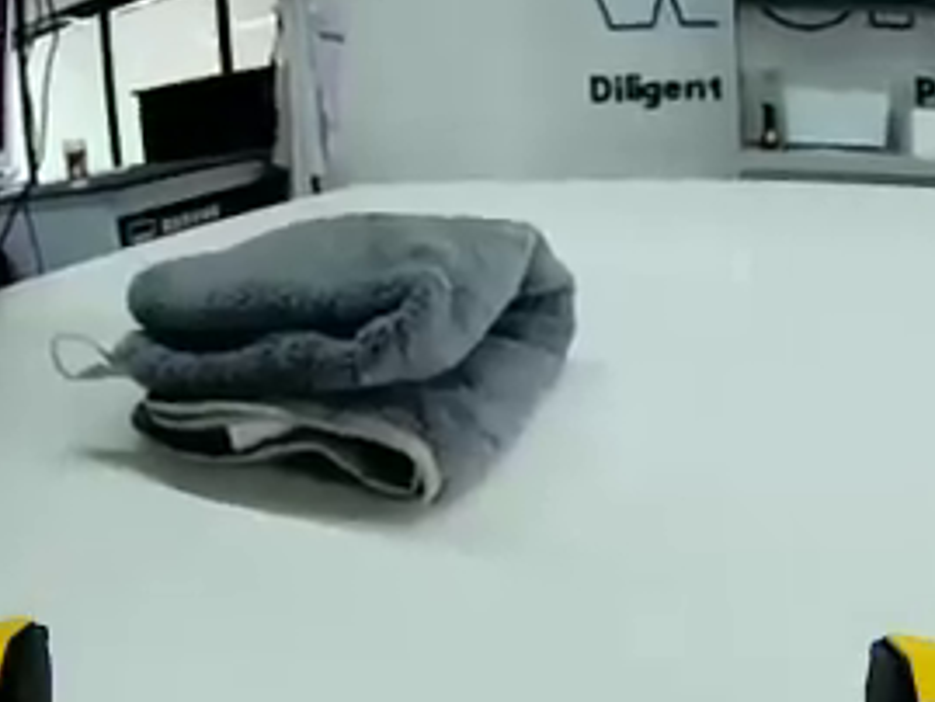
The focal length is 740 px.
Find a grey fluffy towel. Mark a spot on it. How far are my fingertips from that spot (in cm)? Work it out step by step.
Where the fingertips would meet: pixel (501, 608), depth: about 12.8 cm
Grey fluffy towel: pixel (380, 345), depth: about 24.7 cm
Forward = object depth - fingertip depth = 24.7 - 12.8 = 11.9 cm
Right of the fingertips: about -3.1 cm
Down from the fingertips: about -4.3 cm
Distance = sqrt(forward^2 + right^2 + down^2) = sqrt(11.9^2 + (-3.1)^2 + (-4.3)^2) = 13.0 cm
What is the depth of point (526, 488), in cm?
26.8
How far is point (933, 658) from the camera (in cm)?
8.2
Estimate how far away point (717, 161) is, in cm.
265.7
